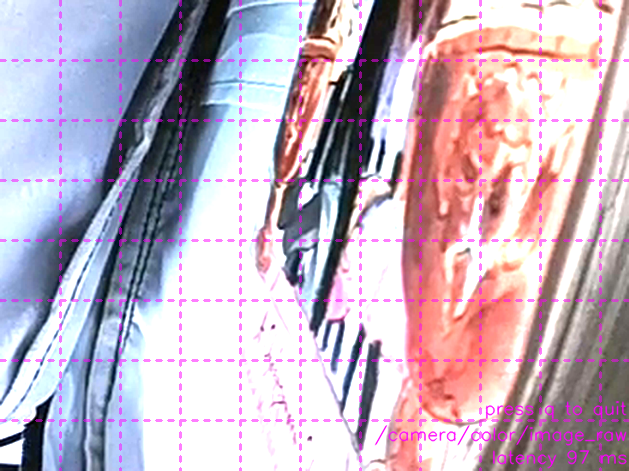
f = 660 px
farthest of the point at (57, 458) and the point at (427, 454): The point at (57, 458)
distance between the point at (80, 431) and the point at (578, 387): 21 centimeters
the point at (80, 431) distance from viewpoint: 22 centimeters
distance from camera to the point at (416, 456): 7 centimeters
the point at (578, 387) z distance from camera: 5 centimeters
